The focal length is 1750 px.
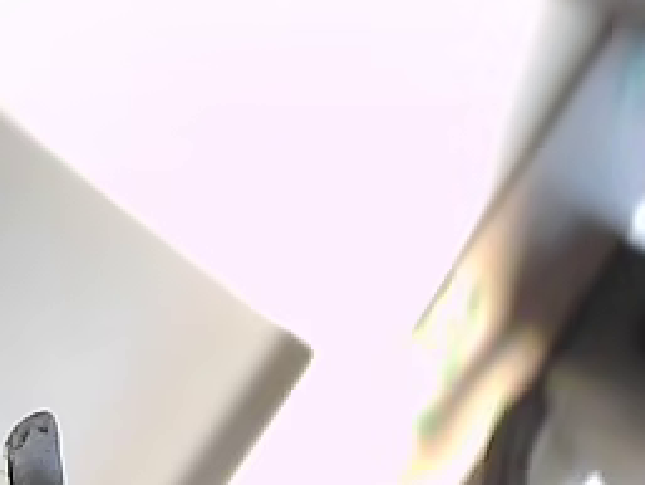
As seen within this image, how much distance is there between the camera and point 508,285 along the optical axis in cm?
22.7

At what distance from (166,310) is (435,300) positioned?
0.05 meters

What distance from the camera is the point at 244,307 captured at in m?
0.19

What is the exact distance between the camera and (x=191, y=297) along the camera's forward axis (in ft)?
0.60

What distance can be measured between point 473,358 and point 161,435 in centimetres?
5.5

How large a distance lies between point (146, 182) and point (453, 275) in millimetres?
58

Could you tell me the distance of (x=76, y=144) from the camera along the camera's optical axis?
0.16 metres

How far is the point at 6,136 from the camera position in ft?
0.51

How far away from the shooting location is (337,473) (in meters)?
0.22

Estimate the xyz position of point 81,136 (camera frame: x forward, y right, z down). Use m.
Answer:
(0.161, -0.022, -0.010)

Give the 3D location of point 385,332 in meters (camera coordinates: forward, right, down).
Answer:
(0.211, 0.008, 0.011)

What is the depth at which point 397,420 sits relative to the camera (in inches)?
8.73

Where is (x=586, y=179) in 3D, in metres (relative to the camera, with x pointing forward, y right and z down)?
(0.230, 0.035, -0.008)

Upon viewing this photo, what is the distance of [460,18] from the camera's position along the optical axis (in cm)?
19.6

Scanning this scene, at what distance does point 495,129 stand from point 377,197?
20 millimetres

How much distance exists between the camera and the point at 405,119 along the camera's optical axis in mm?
196
